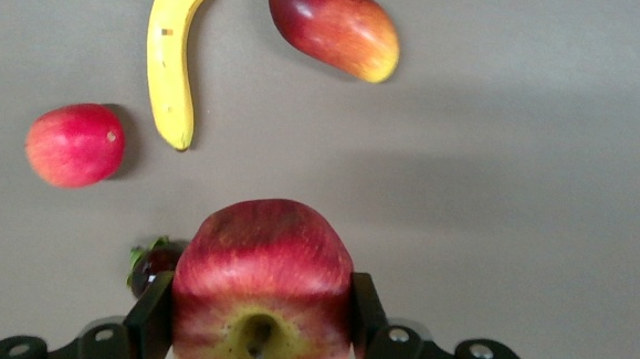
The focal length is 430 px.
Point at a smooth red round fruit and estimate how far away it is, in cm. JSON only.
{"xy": [76, 139], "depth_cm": 35.2}
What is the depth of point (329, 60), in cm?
35.2
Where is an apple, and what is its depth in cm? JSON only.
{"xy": [265, 268], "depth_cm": 13.3}
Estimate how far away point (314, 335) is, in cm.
13.5
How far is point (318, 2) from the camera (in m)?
0.330
